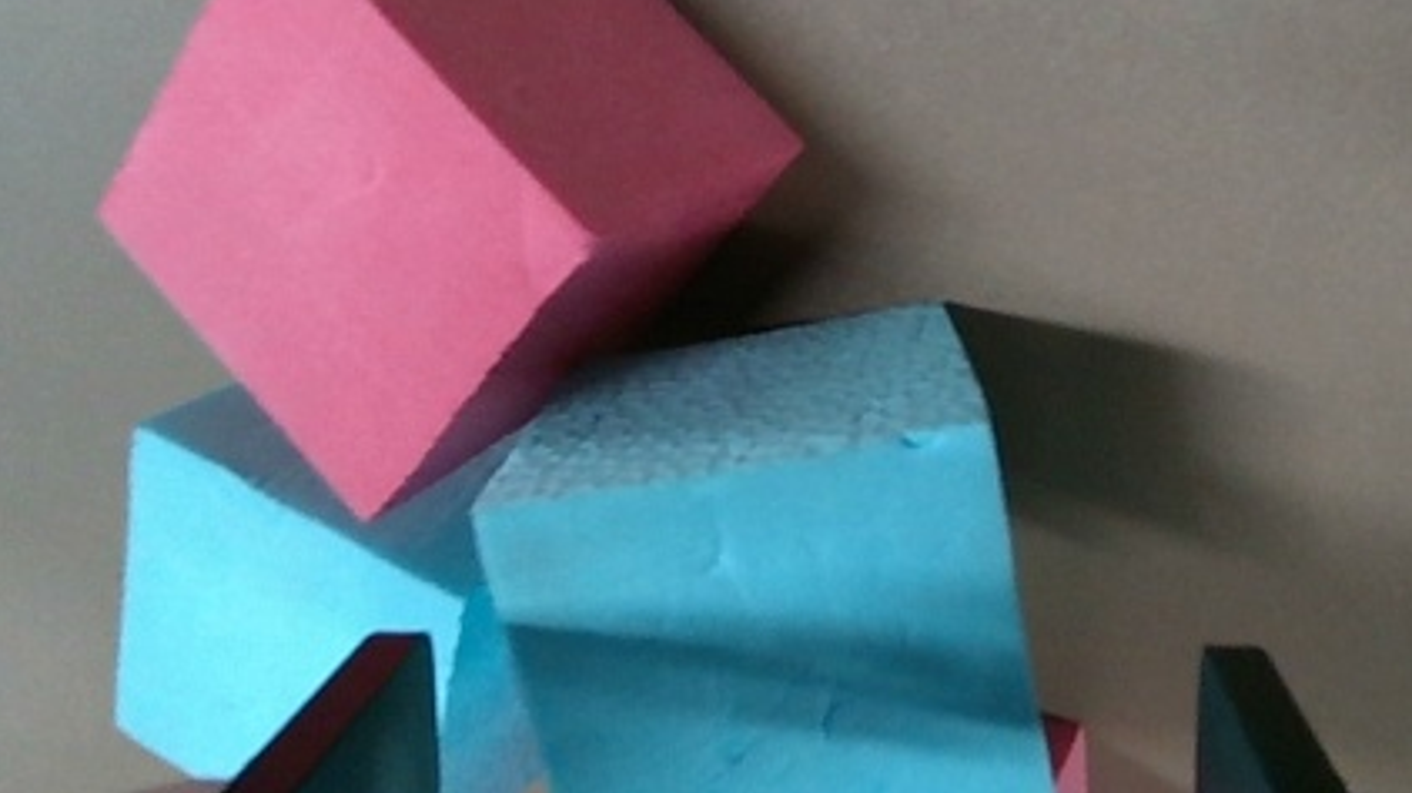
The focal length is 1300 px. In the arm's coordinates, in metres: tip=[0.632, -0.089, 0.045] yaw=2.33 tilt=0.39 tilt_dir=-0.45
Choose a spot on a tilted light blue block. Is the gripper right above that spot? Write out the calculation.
Tilted light blue block: at (774, 630)
Going straight down, the gripper lands at: (819, 712)
Error right in the picture ≈ 0.001 m
Error up in the picture ≈ 0.018 m
Picture right, in the arm's axes = (cos(yaw), sin(yaw)) = (cos(2.33), sin(2.33)) = (-0.688, 0.725)
Picture up, in the arm's axes = (-sin(yaw), cos(yaw)) = (-0.725, -0.688)
Move = error right × picture right + error up × picture up = 0.001 × (-0.688, 0.725) + 0.018 × (-0.725, -0.688) = (-0.014, -0.012) m
Target = tip + move = (0.632, -0.089) + (-0.014, -0.012) = (0.618, -0.101) m
Length of the move = √((-0.014)² + (-0.012)²) = 0.018 m
Lined up (within 0.02 m)? 0.018 < 0.02, so yes
